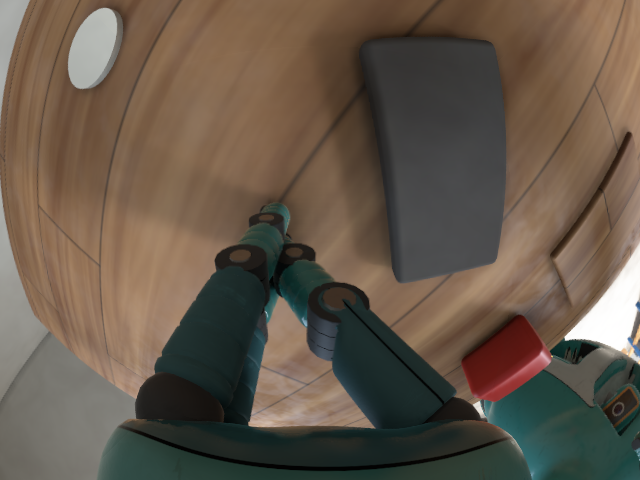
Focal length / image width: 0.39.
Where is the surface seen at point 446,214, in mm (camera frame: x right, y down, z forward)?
(64, -13, 114)

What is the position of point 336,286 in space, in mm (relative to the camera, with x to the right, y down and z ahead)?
(6, 16, 82)

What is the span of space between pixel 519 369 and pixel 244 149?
262mm

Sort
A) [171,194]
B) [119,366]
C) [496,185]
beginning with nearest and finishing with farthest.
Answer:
[496,185]
[171,194]
[119,366]

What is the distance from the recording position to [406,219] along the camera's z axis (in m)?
0.116

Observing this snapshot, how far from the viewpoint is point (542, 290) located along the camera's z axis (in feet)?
0.525

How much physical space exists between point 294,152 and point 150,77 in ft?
0.334

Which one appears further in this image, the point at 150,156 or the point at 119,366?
the point at 119,366

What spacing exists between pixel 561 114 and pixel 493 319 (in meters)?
0.176

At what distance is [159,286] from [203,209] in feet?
0.296

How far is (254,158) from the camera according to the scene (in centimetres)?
12.3

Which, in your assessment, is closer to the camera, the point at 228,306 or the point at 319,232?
the point at 228,306

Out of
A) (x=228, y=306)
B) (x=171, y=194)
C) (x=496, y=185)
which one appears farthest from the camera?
(x=171, y=194)

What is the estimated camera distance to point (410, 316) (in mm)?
172

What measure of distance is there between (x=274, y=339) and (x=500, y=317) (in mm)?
202

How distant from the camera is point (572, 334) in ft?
4.658

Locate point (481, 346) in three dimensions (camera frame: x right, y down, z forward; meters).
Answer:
(0.155, 0.102, 0.186)

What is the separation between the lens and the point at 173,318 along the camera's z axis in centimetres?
18.9

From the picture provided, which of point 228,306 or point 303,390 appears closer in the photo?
point 228,306

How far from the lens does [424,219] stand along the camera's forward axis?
116mm

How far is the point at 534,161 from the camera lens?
0.110 metres

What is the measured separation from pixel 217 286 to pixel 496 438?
0.073 meters

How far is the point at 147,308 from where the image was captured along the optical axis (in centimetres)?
18.7
